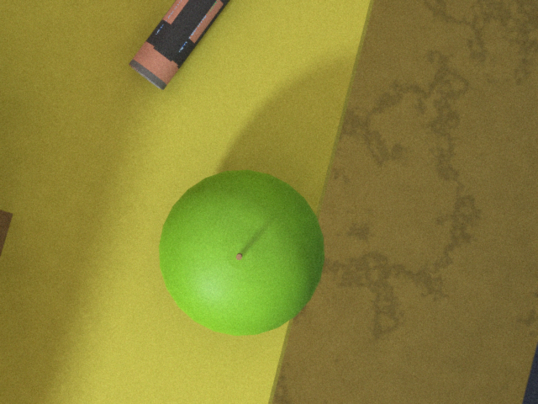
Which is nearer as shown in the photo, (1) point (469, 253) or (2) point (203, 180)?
(2) point (203, 180)

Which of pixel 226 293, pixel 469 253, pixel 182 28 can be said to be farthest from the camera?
pixel 469 253

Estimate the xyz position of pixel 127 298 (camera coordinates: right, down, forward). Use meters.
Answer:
(-0.071, 0.048, 0.484)

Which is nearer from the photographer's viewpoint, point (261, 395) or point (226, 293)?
point (226, 293)

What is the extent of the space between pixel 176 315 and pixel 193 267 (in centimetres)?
7.3

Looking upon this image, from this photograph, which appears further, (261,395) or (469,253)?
(469,253)

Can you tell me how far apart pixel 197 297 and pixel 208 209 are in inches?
1.53

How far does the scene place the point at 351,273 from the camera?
1.222 meters

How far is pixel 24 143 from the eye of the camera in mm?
484

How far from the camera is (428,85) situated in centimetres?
122.4

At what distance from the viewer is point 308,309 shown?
1222 millimetres

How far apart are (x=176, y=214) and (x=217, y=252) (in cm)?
3.1

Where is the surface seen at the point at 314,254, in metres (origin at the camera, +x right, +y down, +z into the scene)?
(0.020, 0.023, 0.430)

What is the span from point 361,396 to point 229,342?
77.0cm

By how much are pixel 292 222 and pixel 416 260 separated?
82.2 cm

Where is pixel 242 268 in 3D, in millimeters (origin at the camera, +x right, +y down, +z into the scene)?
(-11, 29, 413)

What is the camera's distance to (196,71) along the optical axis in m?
0.484

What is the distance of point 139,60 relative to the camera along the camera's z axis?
18.32 inches

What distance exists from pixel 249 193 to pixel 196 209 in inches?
0.96

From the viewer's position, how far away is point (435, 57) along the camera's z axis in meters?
1.224

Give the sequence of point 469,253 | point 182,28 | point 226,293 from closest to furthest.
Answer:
point 226,293, point 182,28, point 469,253

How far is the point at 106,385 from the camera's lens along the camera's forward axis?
48.3 cm

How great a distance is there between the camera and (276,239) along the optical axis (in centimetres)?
41.6
